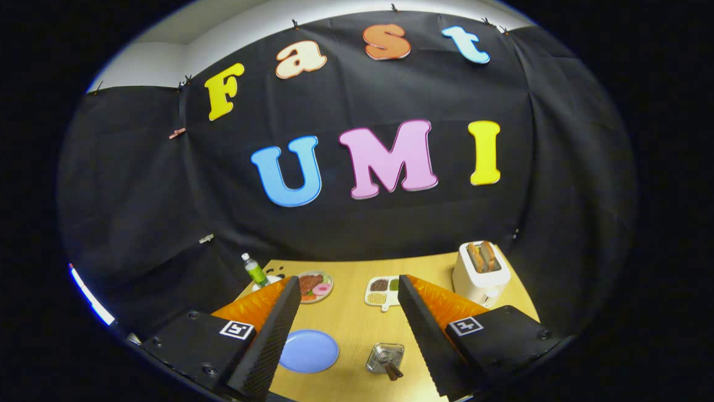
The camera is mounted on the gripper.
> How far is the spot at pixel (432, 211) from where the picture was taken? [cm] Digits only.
82.1
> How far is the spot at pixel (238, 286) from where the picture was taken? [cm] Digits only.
108.2
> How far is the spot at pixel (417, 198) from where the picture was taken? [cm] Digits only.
81.3
